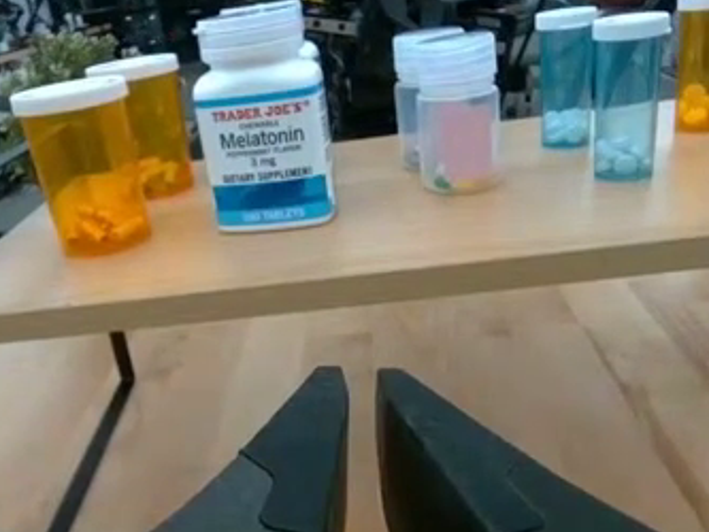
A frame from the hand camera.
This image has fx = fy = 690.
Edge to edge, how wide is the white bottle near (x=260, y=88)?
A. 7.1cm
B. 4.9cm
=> B
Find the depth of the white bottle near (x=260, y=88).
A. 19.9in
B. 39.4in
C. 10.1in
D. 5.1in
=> C
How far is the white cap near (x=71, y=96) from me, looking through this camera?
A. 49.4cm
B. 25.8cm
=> B
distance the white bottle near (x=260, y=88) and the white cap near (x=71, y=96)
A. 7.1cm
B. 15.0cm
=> A
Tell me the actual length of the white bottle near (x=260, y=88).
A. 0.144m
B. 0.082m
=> B
